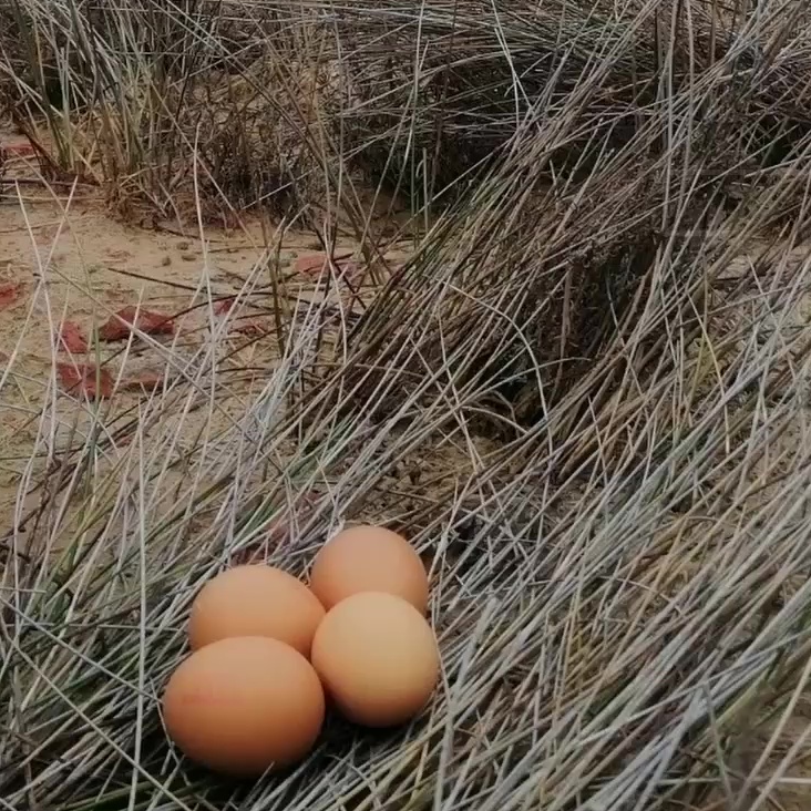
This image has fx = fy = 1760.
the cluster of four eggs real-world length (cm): 10.3
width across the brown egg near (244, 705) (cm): 4.7
